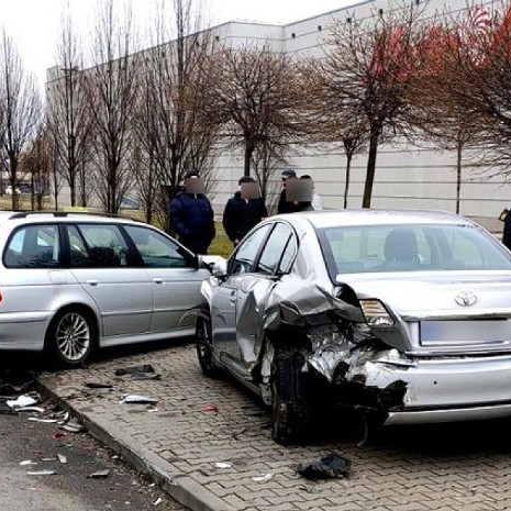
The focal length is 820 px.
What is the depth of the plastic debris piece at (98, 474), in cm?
532.4
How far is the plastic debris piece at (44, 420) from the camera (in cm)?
669.1
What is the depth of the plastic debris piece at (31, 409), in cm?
702.3
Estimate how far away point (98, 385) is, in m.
7.465
